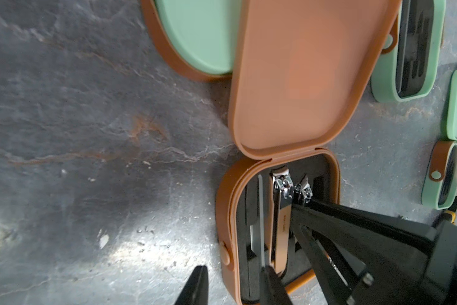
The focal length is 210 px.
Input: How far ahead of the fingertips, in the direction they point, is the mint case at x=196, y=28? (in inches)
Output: 1.5
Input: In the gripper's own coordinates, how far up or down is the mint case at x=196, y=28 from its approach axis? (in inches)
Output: up 3.7
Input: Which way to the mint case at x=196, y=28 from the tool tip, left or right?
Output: left
